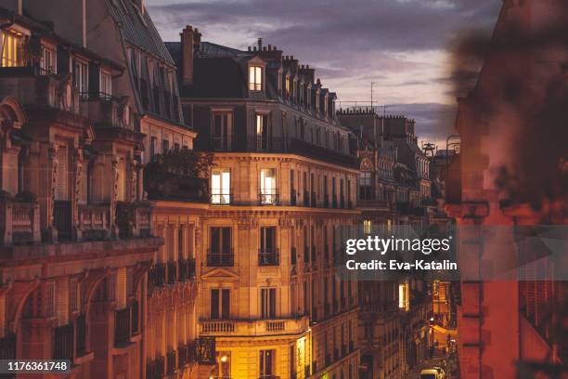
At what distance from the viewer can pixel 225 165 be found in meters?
59.1

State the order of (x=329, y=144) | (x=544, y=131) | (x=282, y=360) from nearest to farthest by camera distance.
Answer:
(x=544, y=131) → (x=282, y=360) → (x=329, y=144)

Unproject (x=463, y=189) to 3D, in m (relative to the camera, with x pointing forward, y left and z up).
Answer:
(33.12, -4.94, -0.01)

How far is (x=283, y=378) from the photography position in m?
59.1

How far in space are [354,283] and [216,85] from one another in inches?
964

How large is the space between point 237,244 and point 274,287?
309 cm

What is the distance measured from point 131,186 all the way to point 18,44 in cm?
934

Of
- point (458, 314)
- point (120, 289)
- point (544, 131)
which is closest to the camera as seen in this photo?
point (544, 131)

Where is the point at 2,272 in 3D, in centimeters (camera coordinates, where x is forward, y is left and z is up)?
(2066, 483, -142)

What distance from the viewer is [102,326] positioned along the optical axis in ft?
98.1

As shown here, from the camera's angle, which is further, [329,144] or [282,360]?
[329,144]

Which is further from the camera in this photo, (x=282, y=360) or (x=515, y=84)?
(x=282, y=360)

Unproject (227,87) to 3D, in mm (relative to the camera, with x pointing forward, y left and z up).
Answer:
(59812, 2787, 5045)

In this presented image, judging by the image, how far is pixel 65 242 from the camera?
24.7 meters

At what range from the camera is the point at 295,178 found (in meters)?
63.0

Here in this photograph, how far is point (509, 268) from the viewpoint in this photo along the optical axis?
1046 inches

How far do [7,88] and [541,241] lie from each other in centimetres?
1101

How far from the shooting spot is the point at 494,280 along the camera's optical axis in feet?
102

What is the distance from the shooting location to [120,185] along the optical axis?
3253 centimetres

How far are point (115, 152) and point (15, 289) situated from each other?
30.2 ft

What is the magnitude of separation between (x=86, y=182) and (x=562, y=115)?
2210cm

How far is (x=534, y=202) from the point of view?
8.84 meters

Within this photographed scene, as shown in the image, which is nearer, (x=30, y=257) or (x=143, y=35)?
(x=30, y=257)
